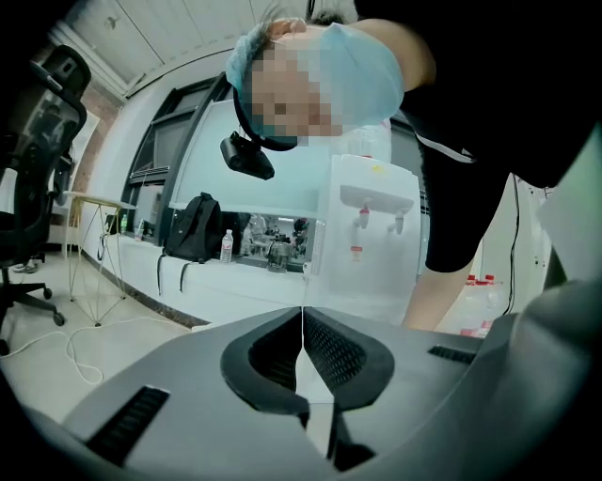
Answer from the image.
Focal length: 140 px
Camera-to-dispenser located at (x=375, y=240) range? No need to be exact. 409 millimeters.
what is distance of the surface at (x=227, y=131) to the camera
No need to be exact. Depth: 1163 millimeters.
For the surface at (x=287, y=180) and the surface at (x=399, y=292), whose distance to the camera is larger? I'd go with the surface at (x=287, y=180).
Please report the distance between the lens and the surface at (x=398, y=207). No need to be exact. Maybe 410 millimeters.
What's farther from the viewpoint: the black backpack located at (x=193, y=240) or the surface at (x=365, y=254)? The black backpack located at (x=193, y=240), by depth.
Work out how far the surface at (x=190, y=270) is from the camera's viewpoint. No need to be exact. 700 millimeters or so.
Please report the distance between the lens and the surface at (x=279, y=201). No need to be exact. Its depth is about 1134 millimeters.
